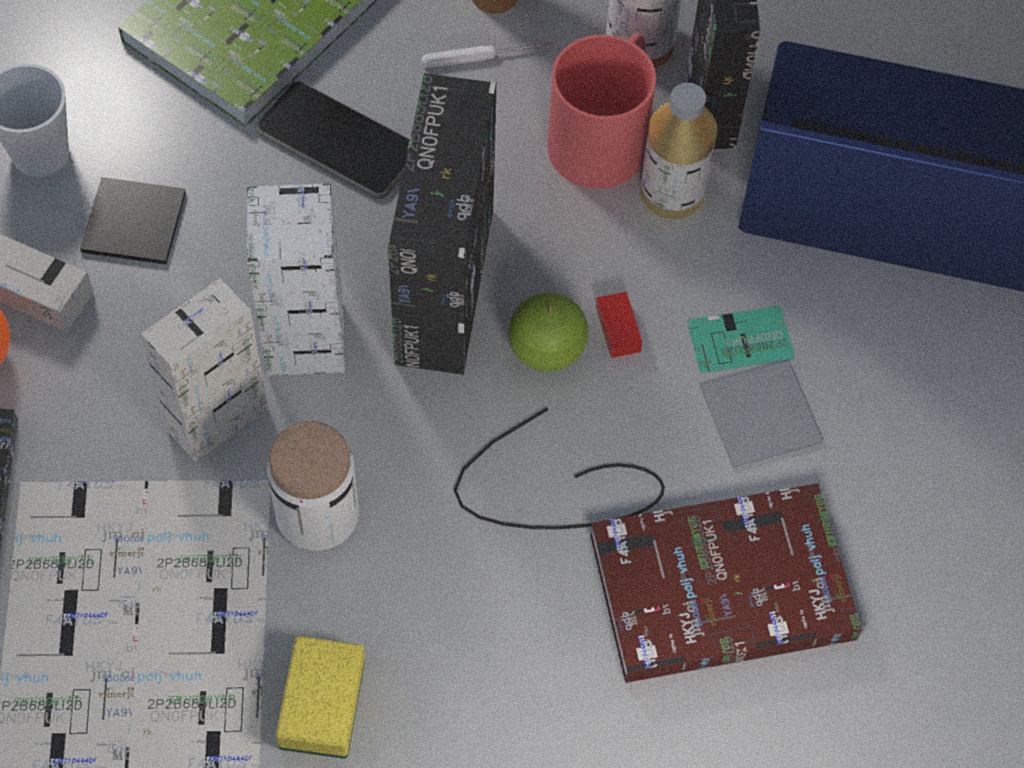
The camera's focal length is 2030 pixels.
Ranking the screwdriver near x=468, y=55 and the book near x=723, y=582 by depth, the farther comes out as the screwdriver.
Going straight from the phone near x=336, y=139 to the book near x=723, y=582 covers 0.56 m.
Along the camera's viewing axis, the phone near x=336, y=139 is 1.88 m out.
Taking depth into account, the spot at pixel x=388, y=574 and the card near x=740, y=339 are 0.38 m apart.
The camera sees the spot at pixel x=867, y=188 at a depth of 1.71 m.
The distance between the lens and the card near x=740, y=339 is 1.79 m.
